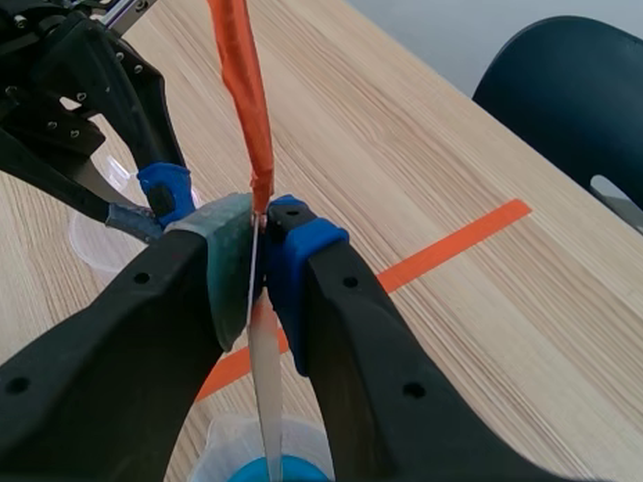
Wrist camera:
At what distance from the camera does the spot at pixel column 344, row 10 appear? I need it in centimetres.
70.7 cm.
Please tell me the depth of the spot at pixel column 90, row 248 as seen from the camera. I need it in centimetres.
48.0 cm.
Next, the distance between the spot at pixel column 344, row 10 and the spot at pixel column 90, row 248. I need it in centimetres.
45.5 cm.
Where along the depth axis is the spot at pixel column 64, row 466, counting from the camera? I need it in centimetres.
6.5 cm.
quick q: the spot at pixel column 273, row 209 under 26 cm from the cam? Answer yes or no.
Yes.
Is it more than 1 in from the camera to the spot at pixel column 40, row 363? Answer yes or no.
Yes.
